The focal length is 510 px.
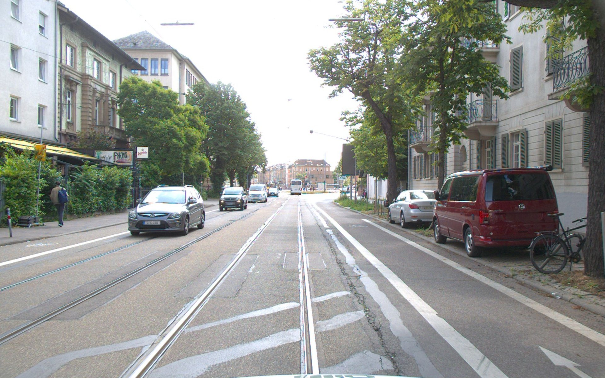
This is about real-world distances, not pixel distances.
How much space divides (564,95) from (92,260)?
9.42 metres

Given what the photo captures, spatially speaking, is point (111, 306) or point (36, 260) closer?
point (111, 306)

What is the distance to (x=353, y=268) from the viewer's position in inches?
384

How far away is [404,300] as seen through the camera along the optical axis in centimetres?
696

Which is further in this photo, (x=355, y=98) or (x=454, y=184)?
(x=355, y=98)

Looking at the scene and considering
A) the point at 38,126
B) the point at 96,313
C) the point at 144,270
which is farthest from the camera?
the point at 38,126

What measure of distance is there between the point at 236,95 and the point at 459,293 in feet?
218

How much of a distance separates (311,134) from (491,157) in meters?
22.6

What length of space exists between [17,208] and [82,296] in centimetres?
1484

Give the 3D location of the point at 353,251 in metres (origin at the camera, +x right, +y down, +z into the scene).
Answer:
(1.12, 1.54, 12.53)

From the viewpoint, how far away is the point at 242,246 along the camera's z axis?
1318cm

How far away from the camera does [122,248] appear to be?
12.7 m

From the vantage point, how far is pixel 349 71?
78.0ft

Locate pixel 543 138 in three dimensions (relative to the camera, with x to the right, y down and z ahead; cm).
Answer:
(903, -174, 1950)

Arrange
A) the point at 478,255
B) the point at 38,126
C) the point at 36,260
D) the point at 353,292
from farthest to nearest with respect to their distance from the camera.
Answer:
the point at 38,126, the point at 478,255, the point at 36,260, the point at 353,292

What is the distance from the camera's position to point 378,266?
10.1 m

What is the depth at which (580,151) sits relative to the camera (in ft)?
54.9

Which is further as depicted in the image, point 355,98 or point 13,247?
point 355,98

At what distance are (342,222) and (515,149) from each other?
8.25 meters

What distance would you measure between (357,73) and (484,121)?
635 centimetres

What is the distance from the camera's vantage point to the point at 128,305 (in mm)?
6434

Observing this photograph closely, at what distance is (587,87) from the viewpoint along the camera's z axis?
8408 mm

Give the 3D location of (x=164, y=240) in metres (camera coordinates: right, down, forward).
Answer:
(-4.12, 1.49, 14.64)
